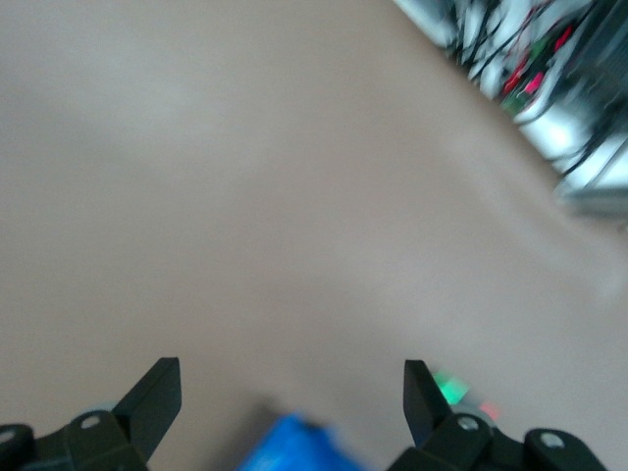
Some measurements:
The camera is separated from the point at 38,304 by 19.3 in.
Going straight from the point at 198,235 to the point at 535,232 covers 19.8 in.
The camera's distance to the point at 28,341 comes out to 19.4 in.
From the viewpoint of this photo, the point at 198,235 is 20.1 in away.
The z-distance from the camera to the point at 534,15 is 19.6 in.
